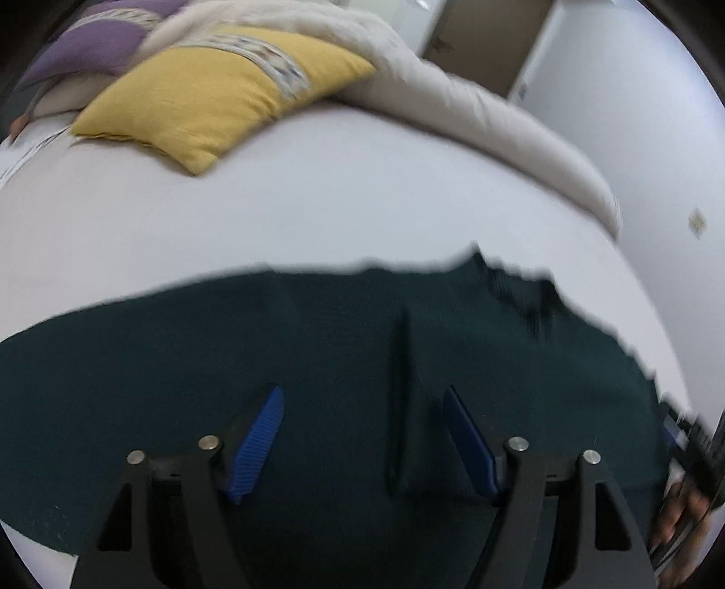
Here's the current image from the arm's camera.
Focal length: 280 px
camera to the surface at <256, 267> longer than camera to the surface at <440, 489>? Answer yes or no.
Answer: Yes.
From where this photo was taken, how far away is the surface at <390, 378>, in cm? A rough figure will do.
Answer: 14 cm.
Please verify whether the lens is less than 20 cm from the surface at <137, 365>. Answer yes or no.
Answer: Yes.
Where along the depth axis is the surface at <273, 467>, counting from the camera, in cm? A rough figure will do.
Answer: 10 cm.
